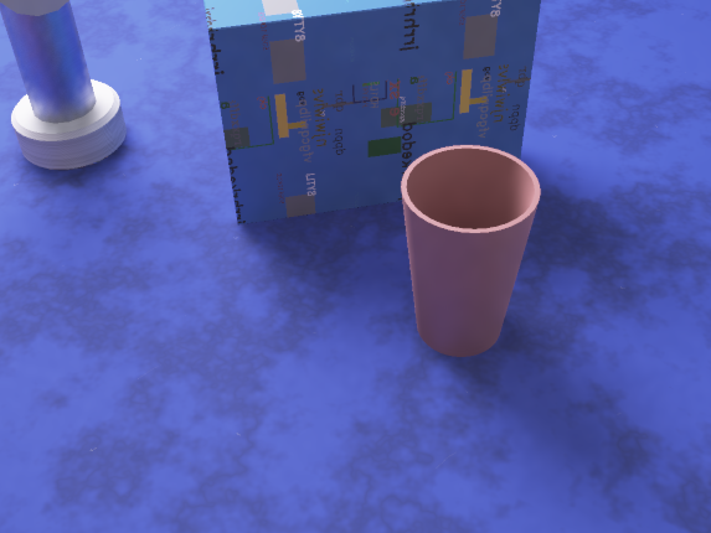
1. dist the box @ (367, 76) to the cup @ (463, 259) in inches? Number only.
6.3
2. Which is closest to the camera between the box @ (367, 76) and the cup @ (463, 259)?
cup
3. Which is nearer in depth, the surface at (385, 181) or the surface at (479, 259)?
surface at (479, 259)
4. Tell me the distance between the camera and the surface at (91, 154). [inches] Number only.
27.0
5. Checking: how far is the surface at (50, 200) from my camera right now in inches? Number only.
26.3
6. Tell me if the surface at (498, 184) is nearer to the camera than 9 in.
No
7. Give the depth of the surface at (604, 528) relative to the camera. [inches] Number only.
18.4
